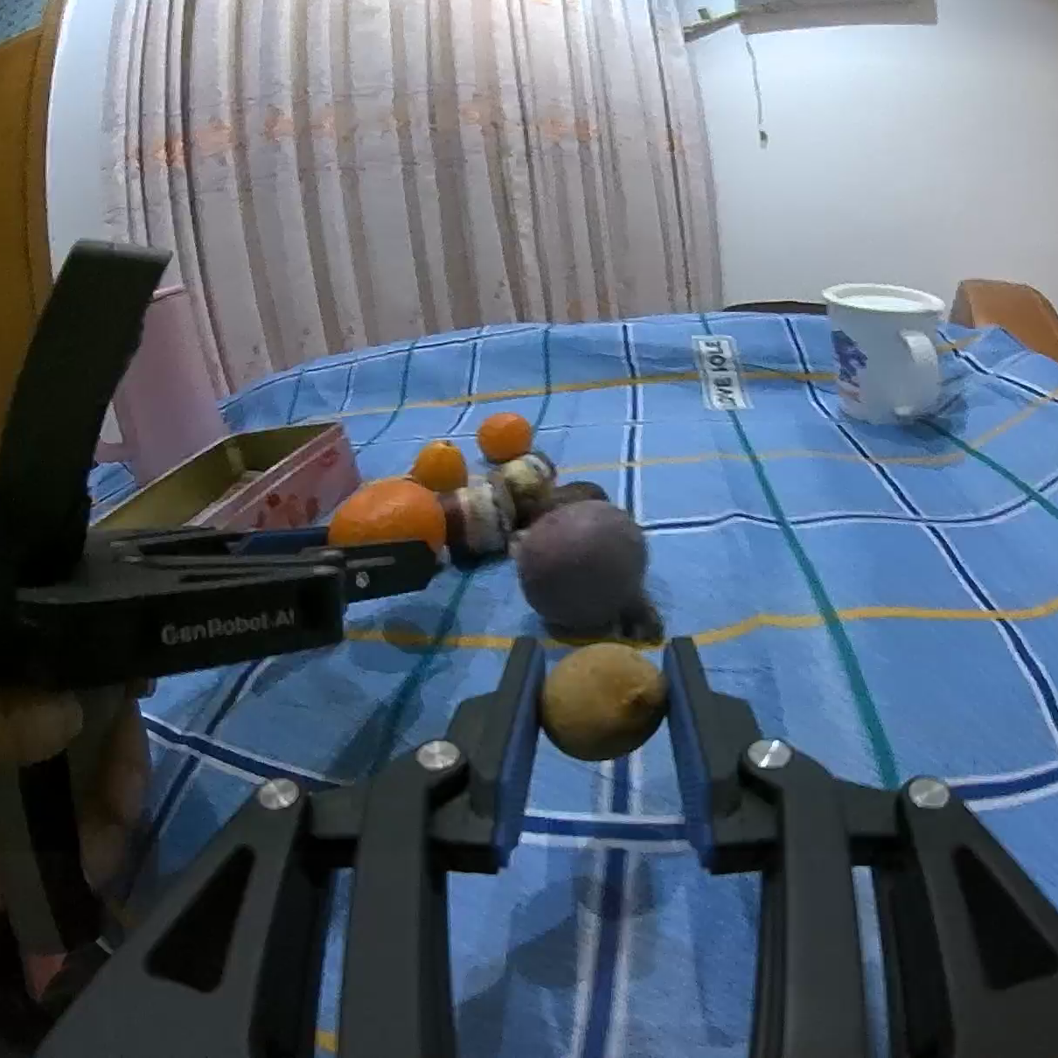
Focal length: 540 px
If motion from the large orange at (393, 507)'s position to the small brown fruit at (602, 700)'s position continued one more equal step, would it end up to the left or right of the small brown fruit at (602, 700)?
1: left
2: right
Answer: 2
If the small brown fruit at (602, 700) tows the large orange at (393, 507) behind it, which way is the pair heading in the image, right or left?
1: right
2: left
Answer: 1
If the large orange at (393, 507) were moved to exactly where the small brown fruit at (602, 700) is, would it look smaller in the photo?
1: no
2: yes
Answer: 1
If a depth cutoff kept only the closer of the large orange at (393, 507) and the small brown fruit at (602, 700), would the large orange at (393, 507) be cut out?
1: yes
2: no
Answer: 1
